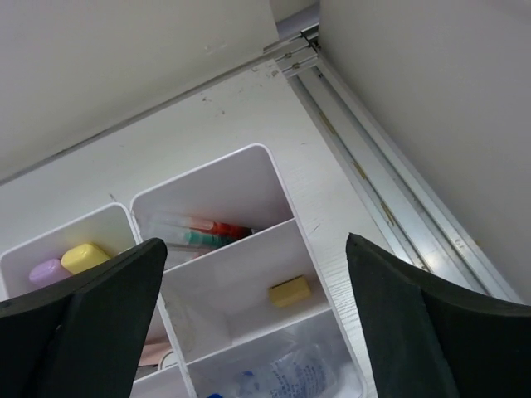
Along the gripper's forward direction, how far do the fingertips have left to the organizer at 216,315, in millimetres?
18mm.
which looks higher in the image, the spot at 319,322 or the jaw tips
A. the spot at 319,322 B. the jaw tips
B
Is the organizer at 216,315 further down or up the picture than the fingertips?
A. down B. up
A
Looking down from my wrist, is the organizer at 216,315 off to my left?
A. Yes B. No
A
